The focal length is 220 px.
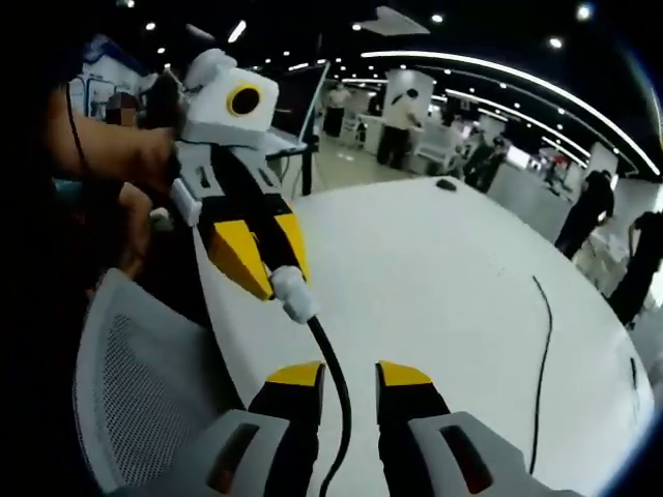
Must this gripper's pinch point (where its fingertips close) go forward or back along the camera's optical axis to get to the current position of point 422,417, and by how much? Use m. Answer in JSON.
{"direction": "back", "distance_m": 0.067}

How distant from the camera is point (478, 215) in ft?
2.290

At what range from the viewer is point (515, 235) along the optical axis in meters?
0.642

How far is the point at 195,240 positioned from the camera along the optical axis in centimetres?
41.0

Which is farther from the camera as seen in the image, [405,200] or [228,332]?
[405,200]

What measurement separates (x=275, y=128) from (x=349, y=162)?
313.4 cm

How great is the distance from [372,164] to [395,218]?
133.11 inches

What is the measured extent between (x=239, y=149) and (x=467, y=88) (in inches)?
258.29

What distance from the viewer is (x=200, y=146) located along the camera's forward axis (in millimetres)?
118

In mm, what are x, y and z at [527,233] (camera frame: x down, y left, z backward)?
(-104, -809, -692)

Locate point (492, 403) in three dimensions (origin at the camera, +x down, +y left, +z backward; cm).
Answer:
(21.9, -22.7, -21.5)

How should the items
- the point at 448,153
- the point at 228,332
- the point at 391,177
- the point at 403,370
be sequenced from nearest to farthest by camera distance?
1. the point at 403,370
2. the point at 228,332
3. the point at 448,153
4. the point at 391,177

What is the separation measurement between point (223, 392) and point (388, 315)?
272 millimetres

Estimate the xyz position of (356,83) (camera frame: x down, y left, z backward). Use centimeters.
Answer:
(-467.2, -42.0, -450.7)

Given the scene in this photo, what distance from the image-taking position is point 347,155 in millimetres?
3782

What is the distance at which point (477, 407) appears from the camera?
0.214 metres

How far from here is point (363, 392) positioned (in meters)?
0.237

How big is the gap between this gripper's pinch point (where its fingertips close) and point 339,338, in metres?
0.178

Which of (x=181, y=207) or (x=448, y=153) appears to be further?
(x=448, y=153)

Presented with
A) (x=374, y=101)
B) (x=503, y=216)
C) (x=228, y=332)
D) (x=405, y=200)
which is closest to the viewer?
(x=228, y=332)

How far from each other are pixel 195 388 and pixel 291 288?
0.728 feet

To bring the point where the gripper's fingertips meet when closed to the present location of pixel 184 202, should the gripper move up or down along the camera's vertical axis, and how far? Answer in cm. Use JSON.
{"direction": "up", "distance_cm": 9.4}

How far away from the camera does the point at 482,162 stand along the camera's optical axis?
200.6 centimetres

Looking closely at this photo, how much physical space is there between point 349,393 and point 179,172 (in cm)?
28.1

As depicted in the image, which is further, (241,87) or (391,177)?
(391,177)

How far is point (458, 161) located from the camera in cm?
260.6

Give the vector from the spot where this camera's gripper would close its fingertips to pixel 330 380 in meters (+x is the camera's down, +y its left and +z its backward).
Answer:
(0.093, 0.017, -0.120)
